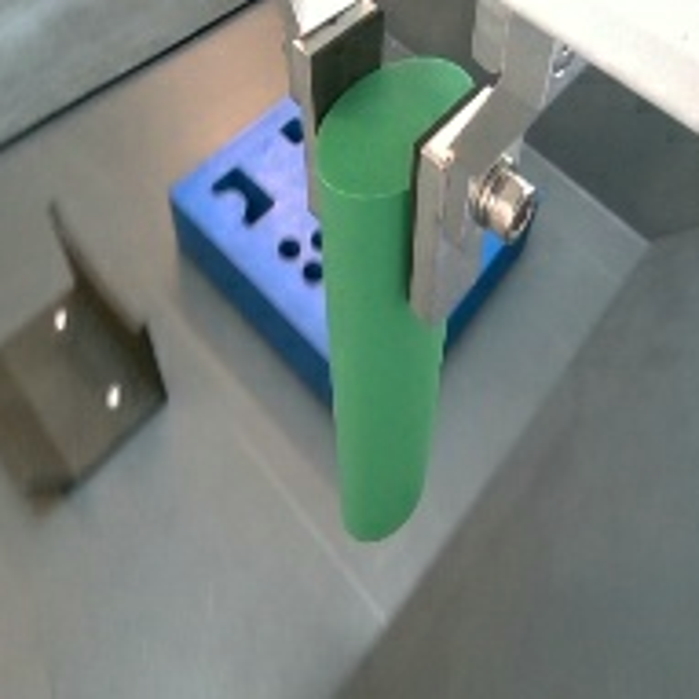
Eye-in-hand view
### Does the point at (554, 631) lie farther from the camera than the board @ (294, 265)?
Nope

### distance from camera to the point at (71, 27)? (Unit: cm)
58.4 cm

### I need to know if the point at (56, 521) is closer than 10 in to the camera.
Nope

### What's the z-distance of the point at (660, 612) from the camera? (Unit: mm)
267 mm

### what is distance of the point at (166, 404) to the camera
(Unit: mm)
444 mm

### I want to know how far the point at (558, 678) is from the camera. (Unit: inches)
10.8 in

